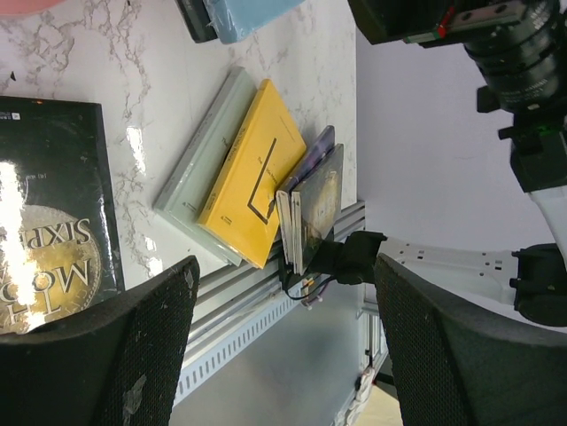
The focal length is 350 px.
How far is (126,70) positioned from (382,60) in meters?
0.64

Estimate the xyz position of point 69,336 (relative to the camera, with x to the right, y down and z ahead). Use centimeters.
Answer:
(-4.1, 2.3, 6.4)

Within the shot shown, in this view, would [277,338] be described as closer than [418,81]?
Yes

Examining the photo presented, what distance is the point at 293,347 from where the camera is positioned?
0.65 metres

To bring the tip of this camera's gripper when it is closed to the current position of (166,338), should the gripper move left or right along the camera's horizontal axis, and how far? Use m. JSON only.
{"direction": "left", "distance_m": 0.036}

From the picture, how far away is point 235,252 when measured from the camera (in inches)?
17.73

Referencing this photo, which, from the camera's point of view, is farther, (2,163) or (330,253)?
(330,253)

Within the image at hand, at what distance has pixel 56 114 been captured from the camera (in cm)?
26.8

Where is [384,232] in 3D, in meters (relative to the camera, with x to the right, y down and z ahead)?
(0.251, 0.046, 0.903)

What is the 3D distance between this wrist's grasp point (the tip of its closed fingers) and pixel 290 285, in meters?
0.47

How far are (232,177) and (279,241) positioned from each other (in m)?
0.20

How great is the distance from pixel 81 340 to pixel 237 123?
405 mm

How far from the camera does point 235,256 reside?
1.519 feet

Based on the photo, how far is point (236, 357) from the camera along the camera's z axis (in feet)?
1.67

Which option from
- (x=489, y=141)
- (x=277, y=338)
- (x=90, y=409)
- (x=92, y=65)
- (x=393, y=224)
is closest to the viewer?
(x=90, y=409)

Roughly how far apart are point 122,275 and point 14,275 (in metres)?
0.09

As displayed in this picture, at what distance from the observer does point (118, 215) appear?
33.8 centimetres

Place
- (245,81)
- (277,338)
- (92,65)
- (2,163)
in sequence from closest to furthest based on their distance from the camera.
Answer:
1. (2,163)
2. (92,65)
3. (245,81)
4. (277,338)

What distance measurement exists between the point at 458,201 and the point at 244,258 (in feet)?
1.82

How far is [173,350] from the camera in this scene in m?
0.11

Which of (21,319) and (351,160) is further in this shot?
(351,160)

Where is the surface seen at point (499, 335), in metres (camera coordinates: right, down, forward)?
(0.038, 0.022, 0.062)

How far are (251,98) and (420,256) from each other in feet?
1.11

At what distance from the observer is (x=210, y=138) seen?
407mm

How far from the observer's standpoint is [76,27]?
0.959 ft

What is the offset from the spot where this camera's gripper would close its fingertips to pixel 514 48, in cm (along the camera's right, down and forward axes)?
(15.5, -13.1, 8.4)

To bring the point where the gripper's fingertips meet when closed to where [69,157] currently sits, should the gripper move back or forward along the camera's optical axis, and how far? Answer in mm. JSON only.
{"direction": "forward", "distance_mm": 129}
